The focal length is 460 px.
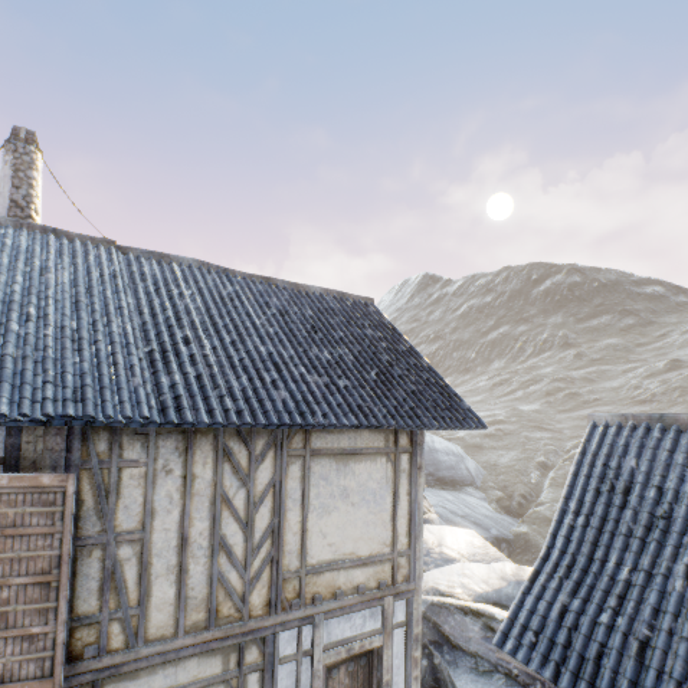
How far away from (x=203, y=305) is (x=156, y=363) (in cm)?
218

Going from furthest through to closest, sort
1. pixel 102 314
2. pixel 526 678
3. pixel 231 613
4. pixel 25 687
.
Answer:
pixel 526 678
pixel 102 314
pixel 231 613
pixel 25 687

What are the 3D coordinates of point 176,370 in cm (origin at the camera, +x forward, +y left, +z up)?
(602, 222, -37)

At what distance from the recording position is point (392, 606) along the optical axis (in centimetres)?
740

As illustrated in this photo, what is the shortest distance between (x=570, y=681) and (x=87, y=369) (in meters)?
6.42

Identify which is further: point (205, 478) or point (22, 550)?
point (205, 478)

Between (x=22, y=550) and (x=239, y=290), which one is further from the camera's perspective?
(x=239, y=290)

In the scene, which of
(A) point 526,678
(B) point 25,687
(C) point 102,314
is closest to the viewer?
(B) point 25,687

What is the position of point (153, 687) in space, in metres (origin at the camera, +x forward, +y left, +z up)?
(5.25, 2.35, -4.22)

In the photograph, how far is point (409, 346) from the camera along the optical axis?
1023 centimetres

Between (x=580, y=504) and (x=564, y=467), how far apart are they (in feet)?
121

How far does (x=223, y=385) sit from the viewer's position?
625cm

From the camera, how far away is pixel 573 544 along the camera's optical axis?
5986 mm

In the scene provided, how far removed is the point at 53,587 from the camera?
451 centimetres

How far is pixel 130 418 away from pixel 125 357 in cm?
115

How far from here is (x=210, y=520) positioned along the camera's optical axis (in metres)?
5.92

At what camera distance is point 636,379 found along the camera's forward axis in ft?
201

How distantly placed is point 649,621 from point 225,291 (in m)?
7.90

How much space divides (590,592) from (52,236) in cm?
943

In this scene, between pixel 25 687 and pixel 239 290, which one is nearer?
pixel 25 687

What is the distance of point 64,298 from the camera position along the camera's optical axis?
6294 millimetres

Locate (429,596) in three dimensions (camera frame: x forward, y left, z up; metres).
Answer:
(9.81, -1.89, -5.63)

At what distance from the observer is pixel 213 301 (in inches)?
323
